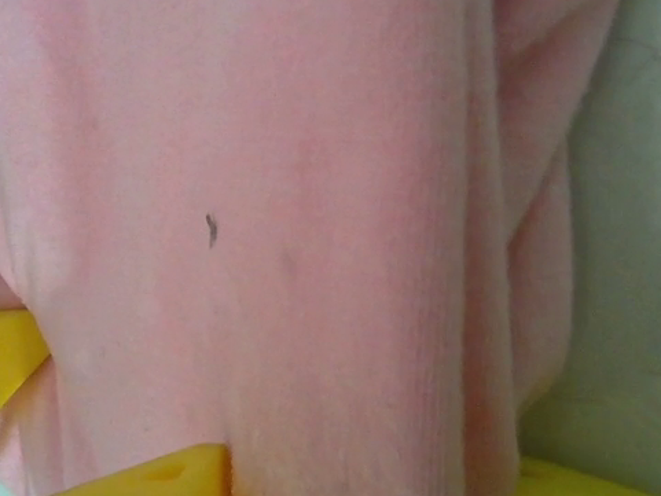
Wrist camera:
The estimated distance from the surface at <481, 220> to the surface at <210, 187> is 0.060 meters.
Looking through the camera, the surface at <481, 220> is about 0.063 meters away.
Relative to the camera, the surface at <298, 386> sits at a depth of 0.075 meters.
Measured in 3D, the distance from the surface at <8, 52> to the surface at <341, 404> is 0.150 meters.
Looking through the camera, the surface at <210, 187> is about 0.106 meters away.
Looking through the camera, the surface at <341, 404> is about 0.069 meters away.
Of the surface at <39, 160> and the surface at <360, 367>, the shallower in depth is the surface at <360, 367>.
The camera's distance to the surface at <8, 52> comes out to 0.157 meters.
